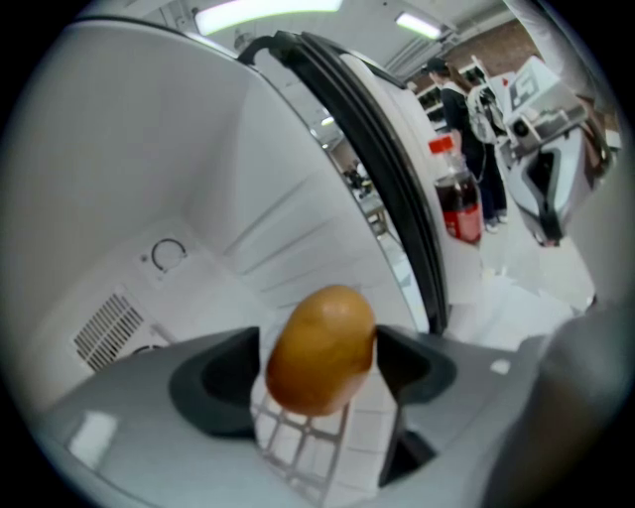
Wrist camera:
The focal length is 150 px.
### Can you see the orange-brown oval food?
yes

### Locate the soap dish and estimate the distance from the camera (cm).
I can't see the soap dish here.

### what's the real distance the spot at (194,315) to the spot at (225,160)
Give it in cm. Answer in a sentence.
It's about 18.4 cm.

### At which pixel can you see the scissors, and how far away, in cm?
I don't see any scissors in this image.

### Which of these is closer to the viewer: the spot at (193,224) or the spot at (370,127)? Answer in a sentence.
The spot at (370,127) is closer.

